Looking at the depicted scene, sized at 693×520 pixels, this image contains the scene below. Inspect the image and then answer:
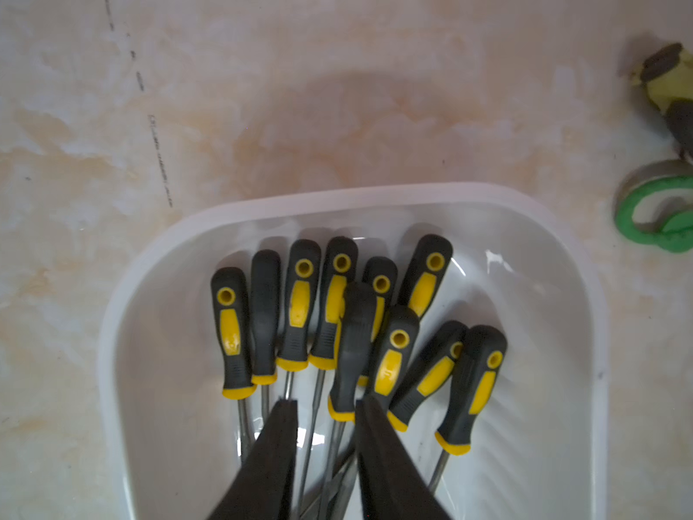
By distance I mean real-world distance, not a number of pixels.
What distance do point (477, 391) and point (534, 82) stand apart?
150 millimetres

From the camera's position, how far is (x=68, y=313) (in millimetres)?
139

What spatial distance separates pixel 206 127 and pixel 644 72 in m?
0.22

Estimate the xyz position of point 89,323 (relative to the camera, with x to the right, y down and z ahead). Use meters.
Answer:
(-0.136, 0.031, 0.141)

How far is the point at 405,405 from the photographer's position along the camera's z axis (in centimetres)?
15.5

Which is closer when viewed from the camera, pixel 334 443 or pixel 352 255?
pixel 352 255

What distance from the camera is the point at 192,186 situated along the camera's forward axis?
0.470ft

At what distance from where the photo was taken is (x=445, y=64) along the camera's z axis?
0.15 meters

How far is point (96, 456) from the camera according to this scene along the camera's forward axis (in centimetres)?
14.7

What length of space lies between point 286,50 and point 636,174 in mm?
198

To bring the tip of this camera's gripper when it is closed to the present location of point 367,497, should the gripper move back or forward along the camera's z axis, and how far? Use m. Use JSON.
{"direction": "back", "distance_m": 0.018}

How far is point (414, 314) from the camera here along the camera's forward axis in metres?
0.14

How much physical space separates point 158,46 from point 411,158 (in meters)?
0.14

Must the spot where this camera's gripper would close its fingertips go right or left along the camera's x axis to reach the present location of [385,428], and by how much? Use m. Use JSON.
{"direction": "right", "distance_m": 0.019}

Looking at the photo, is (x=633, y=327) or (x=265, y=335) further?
(x=633, y=327)

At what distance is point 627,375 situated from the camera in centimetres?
18.6

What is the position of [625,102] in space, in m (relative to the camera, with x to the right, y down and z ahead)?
(0.148, -0.078, 0.170)

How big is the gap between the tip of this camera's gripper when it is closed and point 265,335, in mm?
56

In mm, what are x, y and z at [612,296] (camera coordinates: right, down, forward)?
(149, 19, 180)

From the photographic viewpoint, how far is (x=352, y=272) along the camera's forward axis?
144 millimetres

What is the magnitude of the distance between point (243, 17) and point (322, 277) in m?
0.13

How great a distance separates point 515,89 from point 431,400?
6.40 inches

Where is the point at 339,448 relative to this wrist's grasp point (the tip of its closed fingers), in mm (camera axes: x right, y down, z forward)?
(4, 49, 70)

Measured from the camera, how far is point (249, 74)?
0.468 feet
